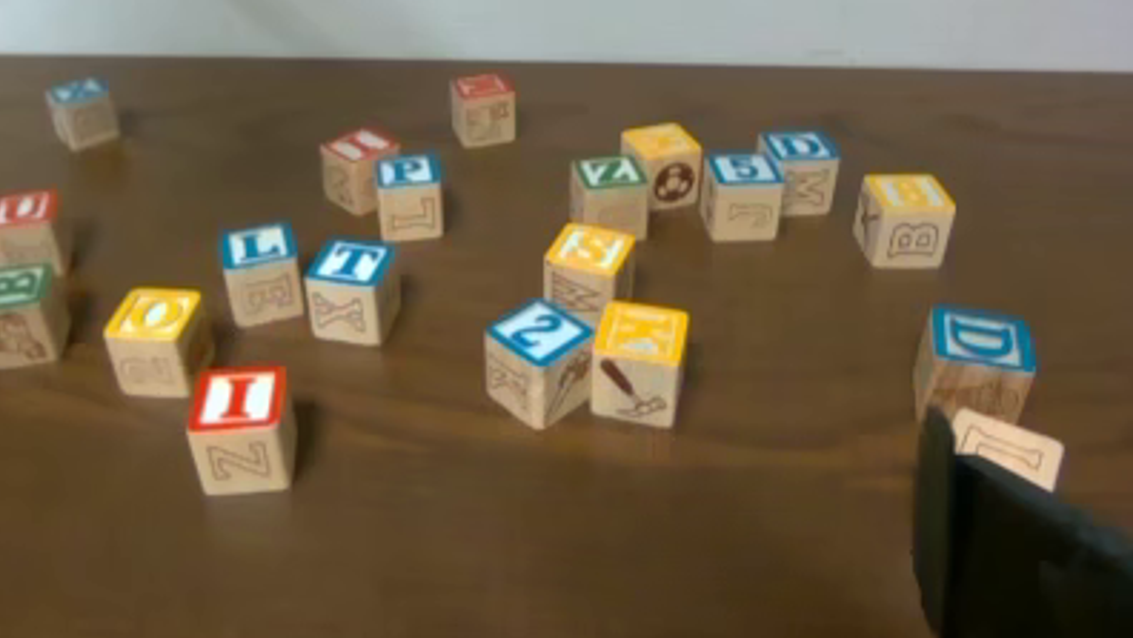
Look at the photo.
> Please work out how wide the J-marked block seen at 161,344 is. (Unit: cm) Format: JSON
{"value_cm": 3.9}
